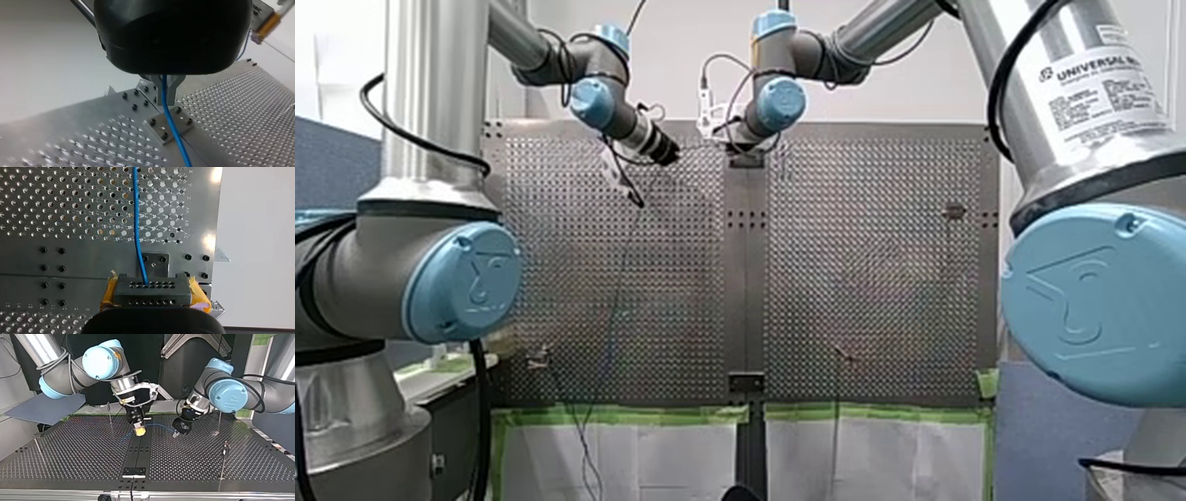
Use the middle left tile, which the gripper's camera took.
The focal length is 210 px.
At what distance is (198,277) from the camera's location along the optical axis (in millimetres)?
355

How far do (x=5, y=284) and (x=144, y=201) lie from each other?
0.911ft

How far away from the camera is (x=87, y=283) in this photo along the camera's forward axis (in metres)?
0.359

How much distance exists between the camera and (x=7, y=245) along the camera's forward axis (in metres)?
0.351

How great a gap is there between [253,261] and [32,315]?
0.401 m

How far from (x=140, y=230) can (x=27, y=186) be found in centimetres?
19.5

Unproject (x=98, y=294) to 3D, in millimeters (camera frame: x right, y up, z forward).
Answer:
(-86, -65, 362)

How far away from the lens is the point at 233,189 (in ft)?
1.123

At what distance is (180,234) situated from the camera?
345 millimetres

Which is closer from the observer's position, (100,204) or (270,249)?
(100,204)

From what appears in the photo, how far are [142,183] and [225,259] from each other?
0.193 m

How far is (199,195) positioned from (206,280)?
14.0 centimetres

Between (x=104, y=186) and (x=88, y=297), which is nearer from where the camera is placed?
(x=104, y=186)

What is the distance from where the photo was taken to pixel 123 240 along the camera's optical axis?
0.348 meters

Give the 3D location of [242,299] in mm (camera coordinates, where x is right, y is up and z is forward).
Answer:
(177, -81, 397)

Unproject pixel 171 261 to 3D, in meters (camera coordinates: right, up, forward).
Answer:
(0.039, -0.008, 0.352)

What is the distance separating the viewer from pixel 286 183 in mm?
342

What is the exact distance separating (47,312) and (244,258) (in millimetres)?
358

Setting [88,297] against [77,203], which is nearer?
[77,203]

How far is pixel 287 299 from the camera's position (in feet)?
1.298

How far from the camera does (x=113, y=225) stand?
344 mm
